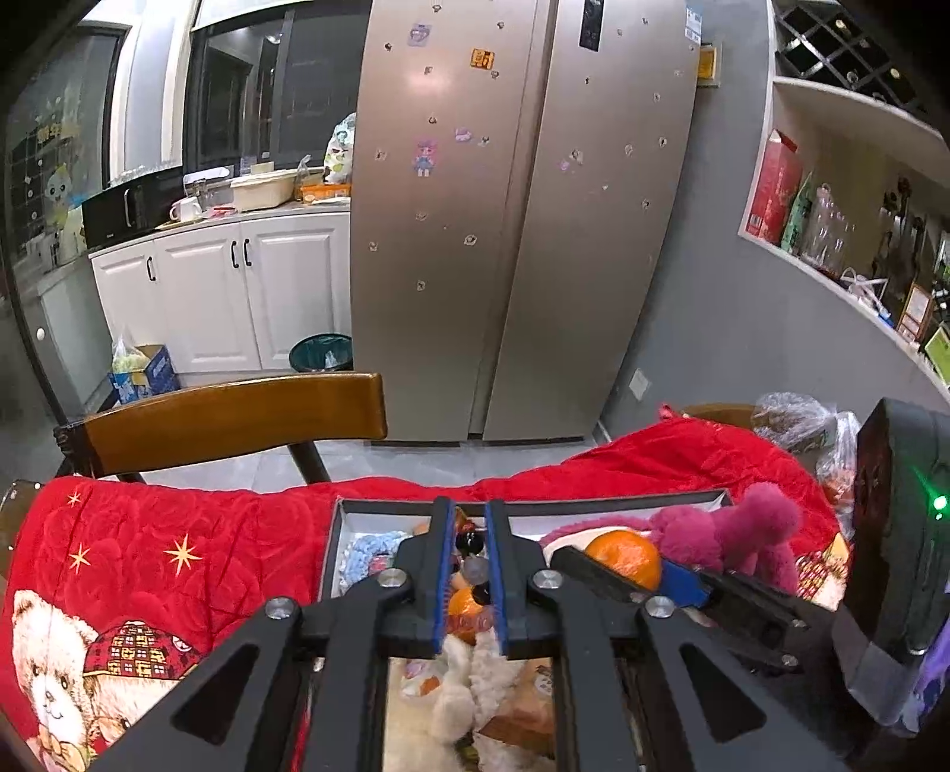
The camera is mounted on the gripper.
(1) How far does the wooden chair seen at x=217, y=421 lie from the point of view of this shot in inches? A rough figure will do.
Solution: Maybe 14 inches.
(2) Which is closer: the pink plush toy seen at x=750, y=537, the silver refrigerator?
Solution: The pink plush toy is the nearer one.
